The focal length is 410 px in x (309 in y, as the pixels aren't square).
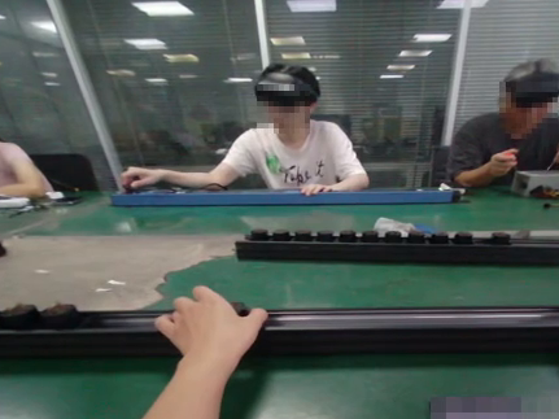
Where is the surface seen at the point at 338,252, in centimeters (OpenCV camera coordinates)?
(10.9, 10.0, 76.6)

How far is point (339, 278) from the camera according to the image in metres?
0.655

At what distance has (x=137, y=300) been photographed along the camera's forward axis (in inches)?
24.04

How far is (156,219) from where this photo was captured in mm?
1525

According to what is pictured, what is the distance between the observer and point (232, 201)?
1.427 m

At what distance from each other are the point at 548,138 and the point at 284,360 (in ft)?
5.939

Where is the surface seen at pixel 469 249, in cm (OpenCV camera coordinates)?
(34.5, 8.5, 71.9)

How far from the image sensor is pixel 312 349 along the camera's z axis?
0.414m

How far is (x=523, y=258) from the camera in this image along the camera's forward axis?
2.259 feet

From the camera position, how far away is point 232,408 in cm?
32.1

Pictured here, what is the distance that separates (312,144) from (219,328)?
5.101ft

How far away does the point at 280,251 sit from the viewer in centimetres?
79.3

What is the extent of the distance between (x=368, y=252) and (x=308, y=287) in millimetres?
184

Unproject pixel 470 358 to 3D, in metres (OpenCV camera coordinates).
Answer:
(0.198, 0.194, 0.364)

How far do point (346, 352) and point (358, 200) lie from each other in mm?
1008

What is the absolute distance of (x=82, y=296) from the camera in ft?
2.094
